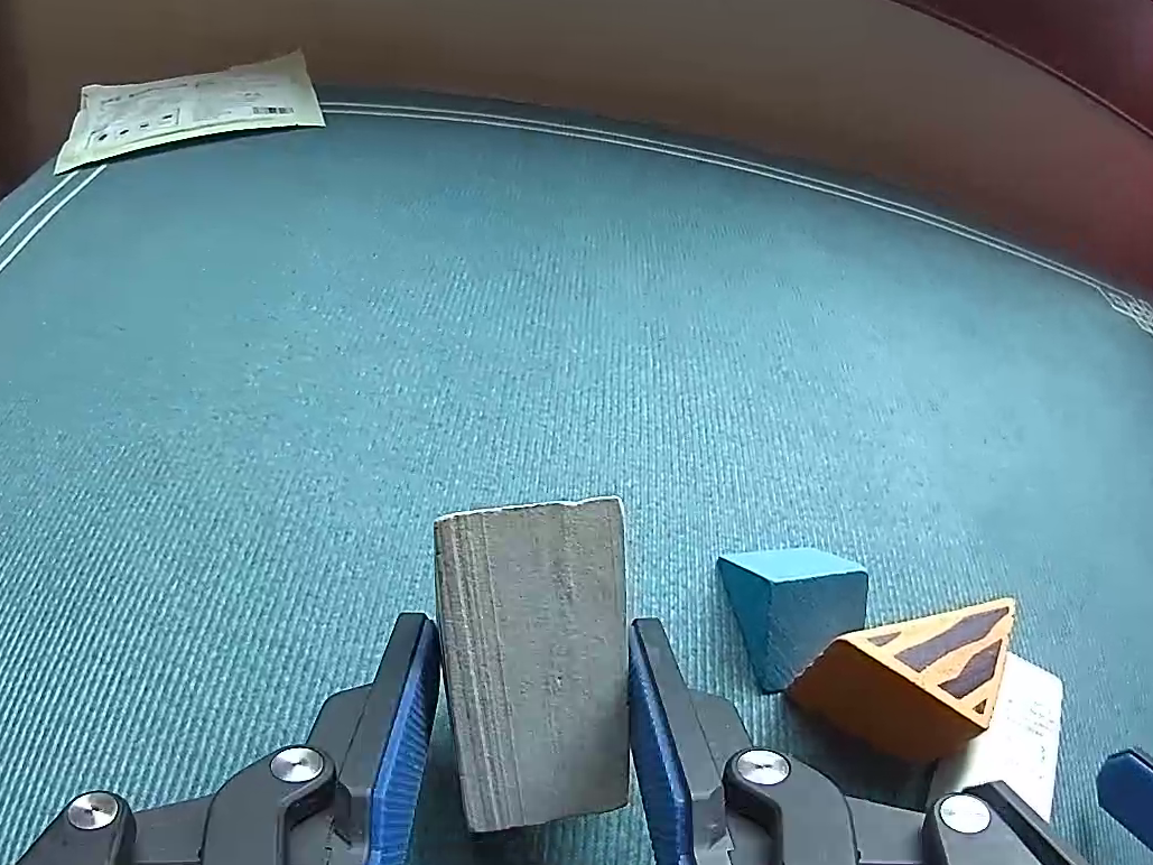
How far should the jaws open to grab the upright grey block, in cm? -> roughly 3 centimeters
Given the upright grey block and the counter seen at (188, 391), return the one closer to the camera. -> The upright grey block is the nearer one.
